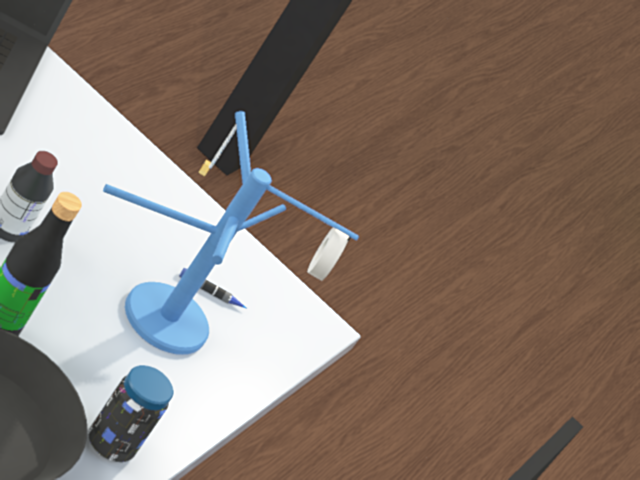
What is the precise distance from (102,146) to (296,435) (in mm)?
1142

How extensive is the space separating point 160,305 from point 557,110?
2.696m

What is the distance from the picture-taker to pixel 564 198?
490.6cm

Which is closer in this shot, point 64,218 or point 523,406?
point 64,218

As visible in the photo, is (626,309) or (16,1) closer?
(16,1)

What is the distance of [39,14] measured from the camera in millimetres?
2909

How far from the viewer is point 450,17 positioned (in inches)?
206.64

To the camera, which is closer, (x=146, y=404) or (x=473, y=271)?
(x=146, y=404)

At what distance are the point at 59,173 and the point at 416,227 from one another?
184.7cm

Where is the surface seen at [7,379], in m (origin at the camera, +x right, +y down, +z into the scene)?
(-0.367, 0.164, 2.430)

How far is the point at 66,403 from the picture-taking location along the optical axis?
2.410 meters

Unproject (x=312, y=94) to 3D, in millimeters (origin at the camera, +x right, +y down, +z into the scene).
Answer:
(-17, -329, 4679)

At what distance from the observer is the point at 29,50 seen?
289.0 cm

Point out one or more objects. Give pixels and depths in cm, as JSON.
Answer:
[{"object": "bottle", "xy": [26, 196], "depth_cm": 255.9}]

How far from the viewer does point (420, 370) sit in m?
4.163

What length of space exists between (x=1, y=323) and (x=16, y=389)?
0.260 feet

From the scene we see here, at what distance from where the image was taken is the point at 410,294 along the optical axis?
4328 millimetres

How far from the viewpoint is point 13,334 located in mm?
2426
